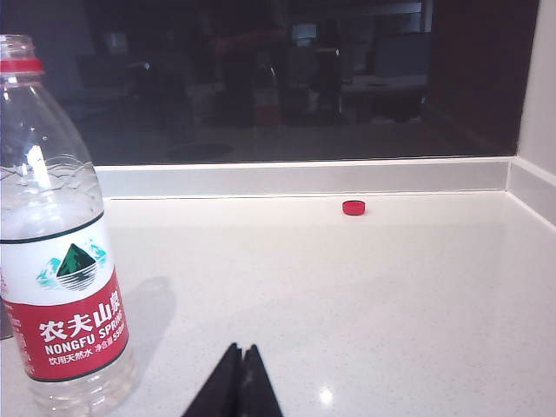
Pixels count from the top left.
Operator: The point at (x=310, y=313) and the point at (x=327, y=399): which is further from the camera?
Robot: The point at (x=310, y=313)
Operator: Estimate how far the point at (x=160, y=158) lies from the point at (x=327, y=399) in the physical scene. (Unit: cm) No need to be exact.
Robot: 53 cm
Operator: Estimate the distance that separates the point at (x=218, y=201) and the point at (x=310, y=313). (Unit: cm) No need to be exact.
Robot: 36 cm
Operator: How far back from the lens is the point at (x=465, y=137) (cm)? No need to be exact.
Robot: 65 cm
Operator: Now find how far the point at (x=465, y=137) is from the point at (x=491, y=140). (Unit: cm) No need to be exact.
Robot: 4 cm
